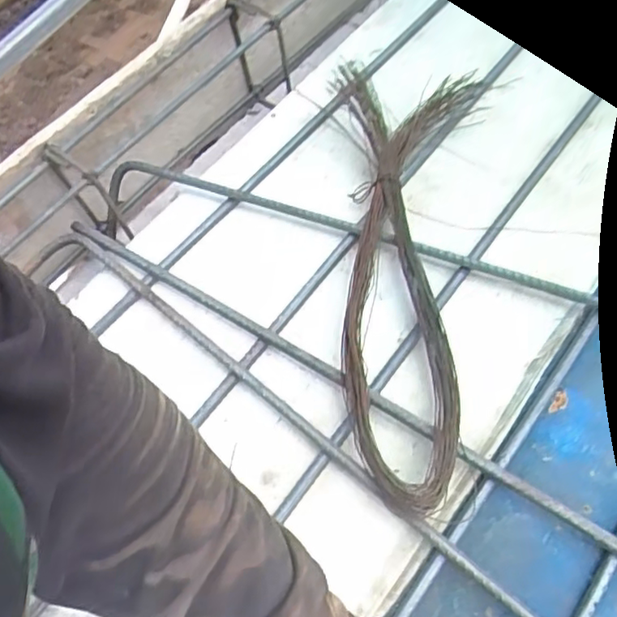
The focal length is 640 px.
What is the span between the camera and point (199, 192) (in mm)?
645

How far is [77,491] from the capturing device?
294mm

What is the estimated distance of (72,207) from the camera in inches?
25.94

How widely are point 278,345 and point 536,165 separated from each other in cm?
32.7

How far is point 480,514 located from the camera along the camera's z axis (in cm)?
49.2

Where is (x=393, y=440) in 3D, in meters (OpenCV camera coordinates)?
(0.069, 0.108, 0.524)

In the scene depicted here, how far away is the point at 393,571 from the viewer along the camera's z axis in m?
0.477

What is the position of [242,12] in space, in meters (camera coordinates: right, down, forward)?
(-0.076, -0.341, 0.741)

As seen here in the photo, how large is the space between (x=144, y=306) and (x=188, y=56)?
29.0 centimetres

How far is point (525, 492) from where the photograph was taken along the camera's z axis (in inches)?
18.89

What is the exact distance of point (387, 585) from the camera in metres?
0.472

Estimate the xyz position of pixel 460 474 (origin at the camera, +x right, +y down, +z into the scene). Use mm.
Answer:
(120, 132, 510)

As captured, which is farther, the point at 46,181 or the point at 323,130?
the point at 323,130

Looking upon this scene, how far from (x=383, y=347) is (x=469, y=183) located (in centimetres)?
19.6

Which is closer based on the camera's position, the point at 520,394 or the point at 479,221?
the point at 520,394

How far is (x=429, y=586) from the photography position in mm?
465

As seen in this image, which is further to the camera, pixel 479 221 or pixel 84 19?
pixel 84 19

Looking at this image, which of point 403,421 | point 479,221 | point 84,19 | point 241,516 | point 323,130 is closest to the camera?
point 241,516

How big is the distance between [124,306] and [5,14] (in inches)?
40.94

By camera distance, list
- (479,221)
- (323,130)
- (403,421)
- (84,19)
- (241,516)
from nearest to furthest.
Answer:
1. (241,516)
2. (403,421)
3. (479,221)
4. (323,130)
5. (84,19)

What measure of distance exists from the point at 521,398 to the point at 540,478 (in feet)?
0.218

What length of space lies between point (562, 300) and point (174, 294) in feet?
1.145

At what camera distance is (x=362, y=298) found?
55.9 centimetres
